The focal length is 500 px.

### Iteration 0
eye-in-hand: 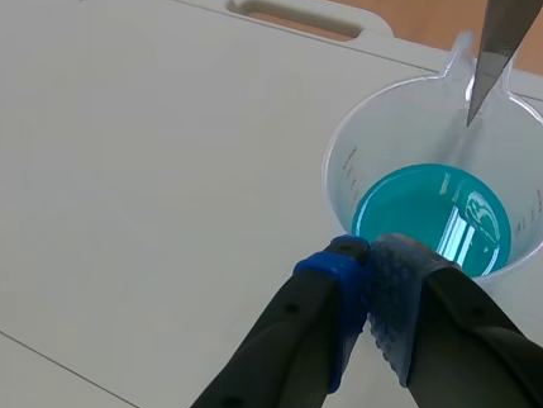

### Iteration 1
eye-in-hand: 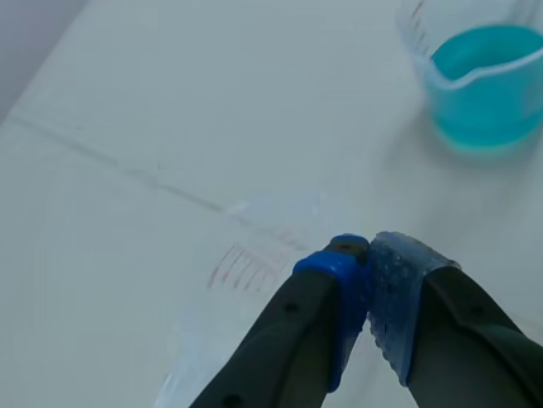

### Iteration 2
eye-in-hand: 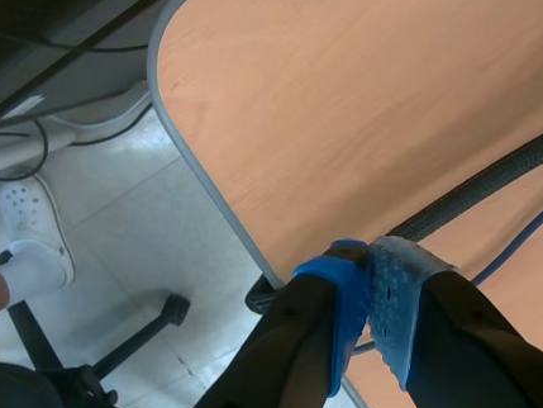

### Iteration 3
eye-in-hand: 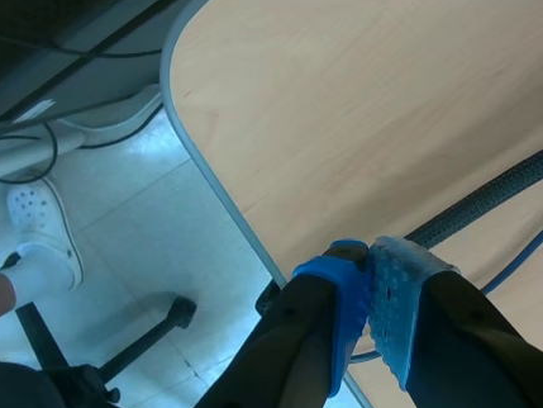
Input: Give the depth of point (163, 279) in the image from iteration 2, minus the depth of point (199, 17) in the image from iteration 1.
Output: 78.4 cm
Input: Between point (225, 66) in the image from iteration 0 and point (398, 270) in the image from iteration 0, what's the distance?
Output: 27.8 cm
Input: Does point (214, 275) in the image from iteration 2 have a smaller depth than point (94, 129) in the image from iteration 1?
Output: No
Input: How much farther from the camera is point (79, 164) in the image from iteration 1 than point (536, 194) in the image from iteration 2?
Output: 16.2 cm
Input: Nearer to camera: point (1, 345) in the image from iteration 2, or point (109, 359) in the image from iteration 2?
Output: Point (109, 359) in the image from iteration 2
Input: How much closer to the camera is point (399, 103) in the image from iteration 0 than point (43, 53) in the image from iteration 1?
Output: 43.6 cm
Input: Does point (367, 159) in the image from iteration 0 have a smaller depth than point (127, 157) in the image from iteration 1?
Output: Yes
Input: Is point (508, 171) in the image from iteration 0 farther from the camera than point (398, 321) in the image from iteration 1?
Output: Yes
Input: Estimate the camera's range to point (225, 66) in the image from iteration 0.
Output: 35.3 cm
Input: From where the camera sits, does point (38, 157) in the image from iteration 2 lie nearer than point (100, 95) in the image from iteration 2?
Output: No
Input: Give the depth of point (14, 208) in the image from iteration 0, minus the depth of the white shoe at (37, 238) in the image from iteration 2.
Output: -85.2 cm
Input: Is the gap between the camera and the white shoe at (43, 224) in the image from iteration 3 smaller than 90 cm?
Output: No
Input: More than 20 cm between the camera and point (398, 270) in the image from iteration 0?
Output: No
